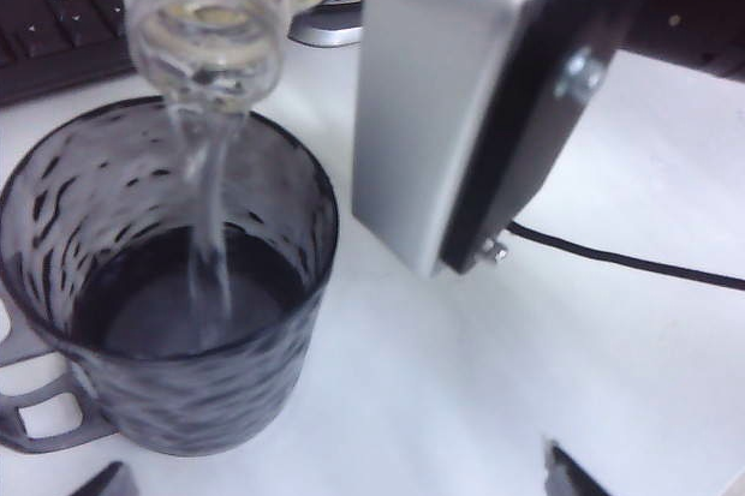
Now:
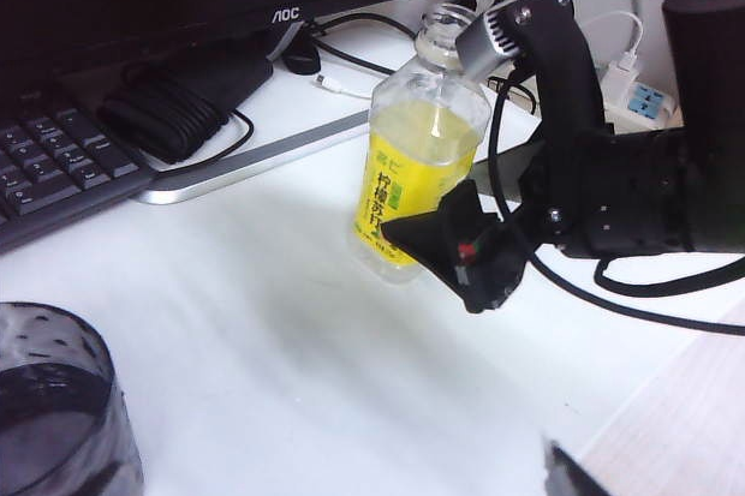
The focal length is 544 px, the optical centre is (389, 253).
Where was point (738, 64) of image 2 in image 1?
moved
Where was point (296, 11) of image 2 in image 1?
out of view
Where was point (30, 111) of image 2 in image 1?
out of view
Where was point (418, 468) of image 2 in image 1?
[606, 403]
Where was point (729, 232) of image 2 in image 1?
moved
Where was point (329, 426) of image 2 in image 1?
[504, 335]
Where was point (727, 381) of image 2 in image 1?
out of view
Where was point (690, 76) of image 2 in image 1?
moved
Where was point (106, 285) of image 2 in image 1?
hidden
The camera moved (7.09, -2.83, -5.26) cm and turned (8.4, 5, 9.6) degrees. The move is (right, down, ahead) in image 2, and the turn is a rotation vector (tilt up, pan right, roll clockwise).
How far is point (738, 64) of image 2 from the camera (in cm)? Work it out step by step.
In image 1: it moved, so can't triangulate
Depth ≈ 17.0 cm
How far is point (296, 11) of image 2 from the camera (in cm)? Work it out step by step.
In image 1: out of view, so can't triangulate
Depth ≈ 40.9 cm
